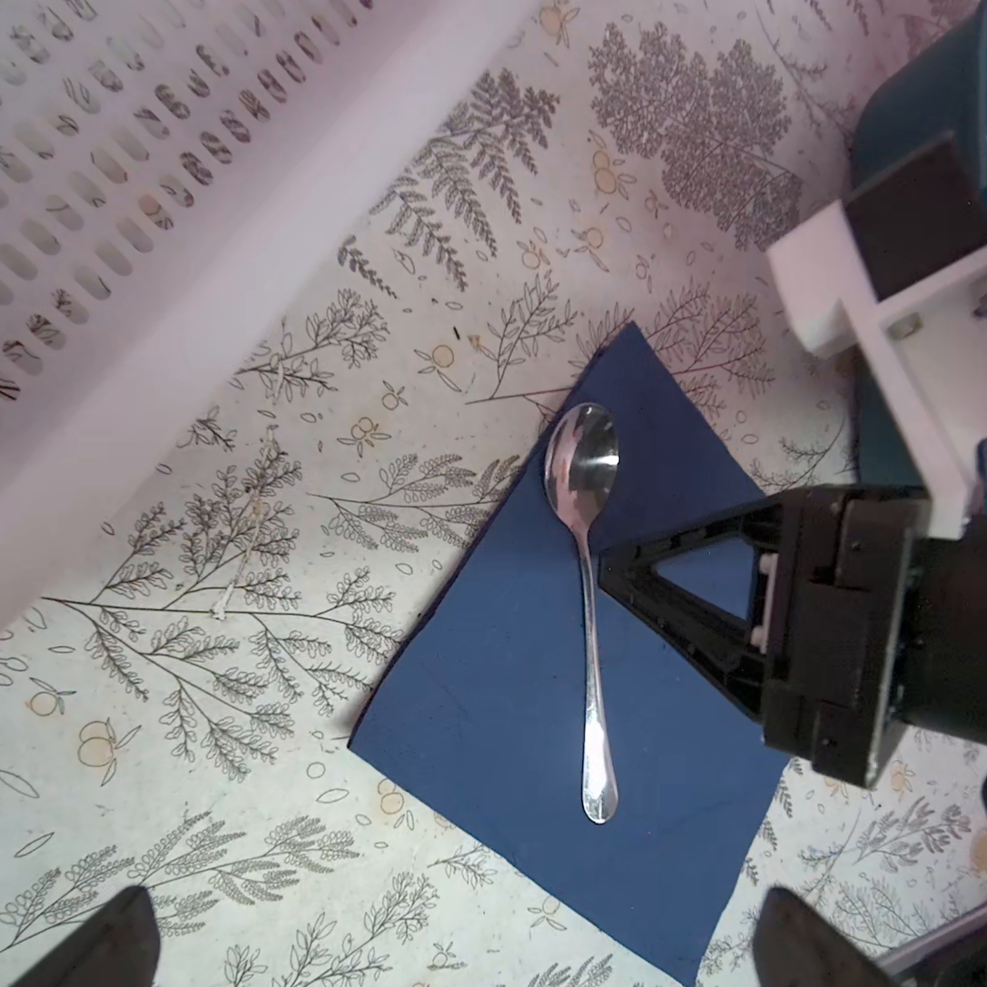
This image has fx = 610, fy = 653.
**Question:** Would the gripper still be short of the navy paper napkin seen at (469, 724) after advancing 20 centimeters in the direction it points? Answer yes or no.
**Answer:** no

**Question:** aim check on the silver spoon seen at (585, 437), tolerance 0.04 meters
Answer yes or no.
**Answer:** no

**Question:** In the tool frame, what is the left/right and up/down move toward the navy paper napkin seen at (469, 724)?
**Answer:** right 0.6 centimeters, down 6.9 centimeters

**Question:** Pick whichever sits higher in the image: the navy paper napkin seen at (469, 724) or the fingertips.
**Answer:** the navy paper napkin seen at (469, 724)

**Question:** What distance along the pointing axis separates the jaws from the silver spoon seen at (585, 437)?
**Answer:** roughly 17.6 centimeters

